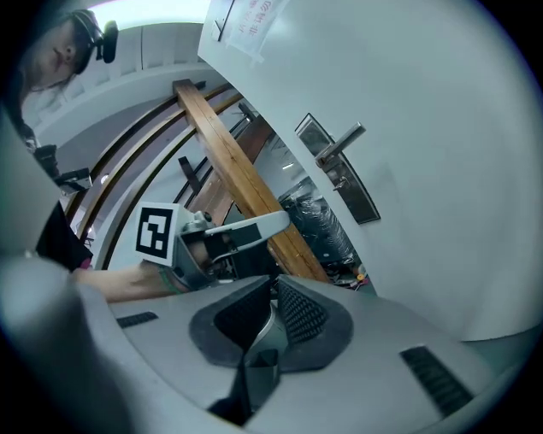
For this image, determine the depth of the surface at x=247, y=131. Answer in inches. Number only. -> 37.4
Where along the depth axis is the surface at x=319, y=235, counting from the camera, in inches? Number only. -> 42.8
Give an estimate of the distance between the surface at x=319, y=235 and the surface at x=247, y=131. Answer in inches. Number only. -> 42.4
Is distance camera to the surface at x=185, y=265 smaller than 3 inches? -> No
